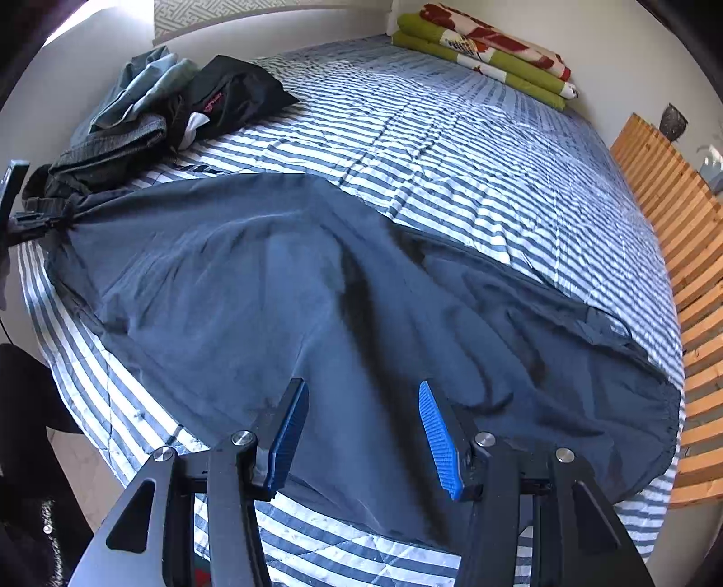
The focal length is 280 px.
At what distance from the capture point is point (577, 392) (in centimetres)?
21.6

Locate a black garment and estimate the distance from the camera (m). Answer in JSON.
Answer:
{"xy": [235, 90], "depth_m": 0.310}

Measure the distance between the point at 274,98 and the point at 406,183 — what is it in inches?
11.41

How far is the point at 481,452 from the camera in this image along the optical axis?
0.228 ft

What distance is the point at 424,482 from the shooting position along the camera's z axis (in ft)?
0.56

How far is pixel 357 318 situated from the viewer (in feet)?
0.71

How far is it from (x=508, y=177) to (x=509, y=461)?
1.409 feet

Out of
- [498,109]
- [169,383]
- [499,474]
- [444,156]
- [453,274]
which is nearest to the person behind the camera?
[499,474]

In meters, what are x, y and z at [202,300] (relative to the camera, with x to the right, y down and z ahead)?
(-0.141, -0.014, 0.217)

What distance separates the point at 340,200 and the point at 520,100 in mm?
1003

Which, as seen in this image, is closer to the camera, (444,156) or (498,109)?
(444,156)

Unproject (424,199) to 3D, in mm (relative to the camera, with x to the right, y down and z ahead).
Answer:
(70, -136, 303)

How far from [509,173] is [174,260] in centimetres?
47.1

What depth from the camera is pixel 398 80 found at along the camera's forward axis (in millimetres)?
526

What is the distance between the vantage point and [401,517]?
156 mm

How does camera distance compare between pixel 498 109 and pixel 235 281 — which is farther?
pixel 498 109

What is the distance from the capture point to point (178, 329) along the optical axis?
204mm

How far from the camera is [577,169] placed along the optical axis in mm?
460

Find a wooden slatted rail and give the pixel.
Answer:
[678,253]
